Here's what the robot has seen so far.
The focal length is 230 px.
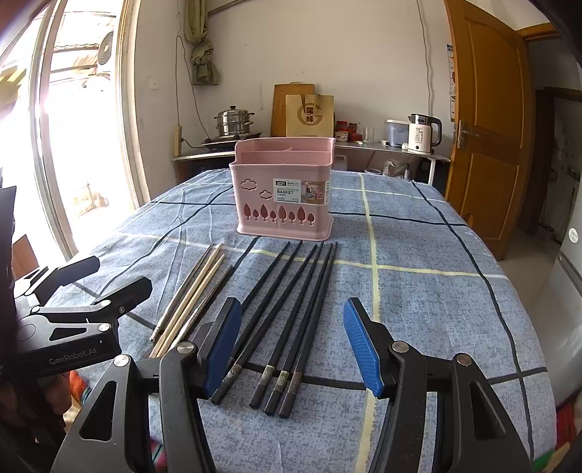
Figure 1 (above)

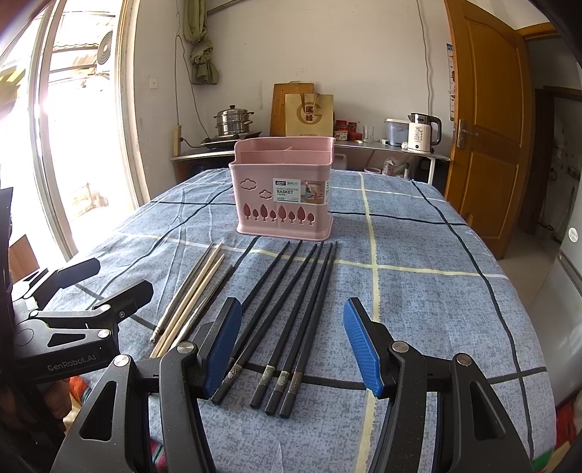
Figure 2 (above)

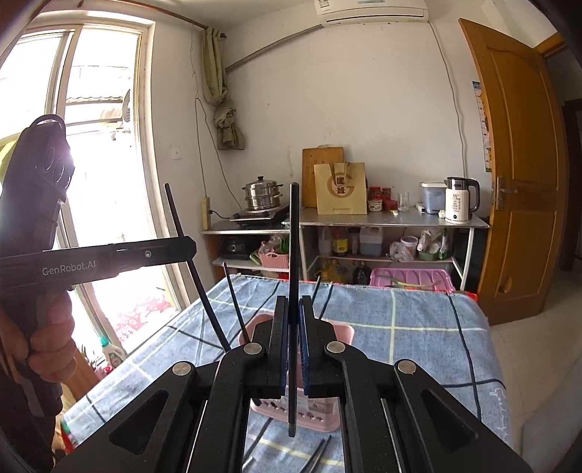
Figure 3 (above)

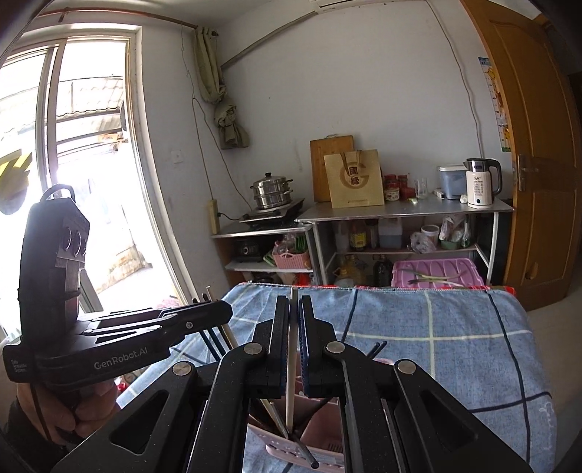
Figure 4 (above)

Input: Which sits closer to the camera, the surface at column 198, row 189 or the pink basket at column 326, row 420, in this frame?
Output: pink basket at column 326, row 420
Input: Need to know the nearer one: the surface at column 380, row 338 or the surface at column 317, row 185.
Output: surface at column 380, row 338
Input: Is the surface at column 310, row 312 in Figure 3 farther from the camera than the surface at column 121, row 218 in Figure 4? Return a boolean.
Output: false
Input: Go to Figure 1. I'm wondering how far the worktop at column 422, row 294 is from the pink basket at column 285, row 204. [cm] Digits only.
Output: 21.2
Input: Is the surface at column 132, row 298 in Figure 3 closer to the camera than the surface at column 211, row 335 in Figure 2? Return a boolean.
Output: false
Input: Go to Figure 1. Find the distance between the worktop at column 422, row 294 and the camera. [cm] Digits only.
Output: 21.7
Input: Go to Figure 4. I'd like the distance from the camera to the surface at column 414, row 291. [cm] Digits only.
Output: 45.6
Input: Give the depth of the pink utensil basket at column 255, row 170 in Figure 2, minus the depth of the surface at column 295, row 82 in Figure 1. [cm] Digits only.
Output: -114.1
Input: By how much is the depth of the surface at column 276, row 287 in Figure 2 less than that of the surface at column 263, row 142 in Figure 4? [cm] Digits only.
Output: 138.9
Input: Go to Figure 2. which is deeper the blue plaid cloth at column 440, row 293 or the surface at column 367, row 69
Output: surface at column 367, row 69
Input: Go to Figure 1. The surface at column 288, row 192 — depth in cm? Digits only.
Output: 30.6
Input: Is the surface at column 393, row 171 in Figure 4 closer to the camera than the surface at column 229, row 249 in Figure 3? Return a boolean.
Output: true
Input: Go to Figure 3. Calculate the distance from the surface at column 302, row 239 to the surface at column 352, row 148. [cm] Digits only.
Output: 72.9
